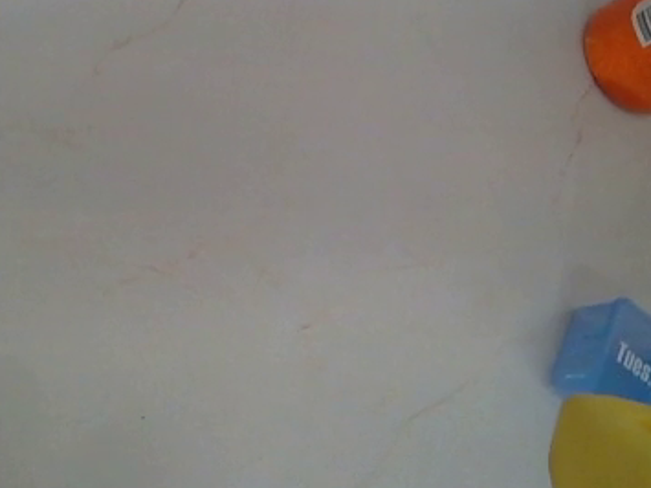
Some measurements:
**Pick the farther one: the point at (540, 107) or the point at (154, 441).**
The point at (540, 107).

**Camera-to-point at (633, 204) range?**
303 mm.

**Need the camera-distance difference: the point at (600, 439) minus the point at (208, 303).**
-130 mm.

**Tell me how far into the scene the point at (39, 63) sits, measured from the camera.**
210 mm.

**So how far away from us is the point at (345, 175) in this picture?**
249 mm.

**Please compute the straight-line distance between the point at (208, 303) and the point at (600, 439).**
146 mm.

